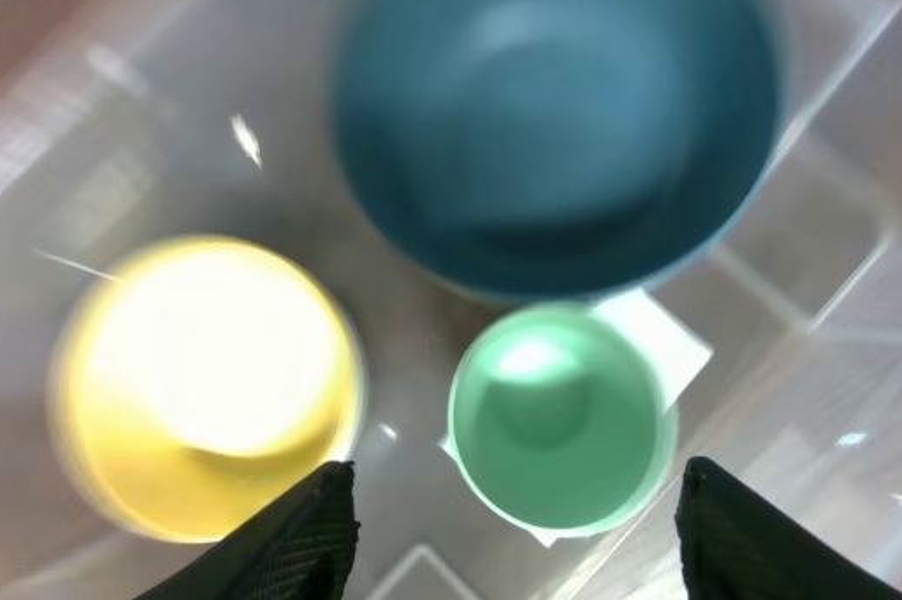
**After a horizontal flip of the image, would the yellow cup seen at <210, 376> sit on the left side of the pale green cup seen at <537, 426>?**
no

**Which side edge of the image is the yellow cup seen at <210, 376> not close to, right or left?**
right

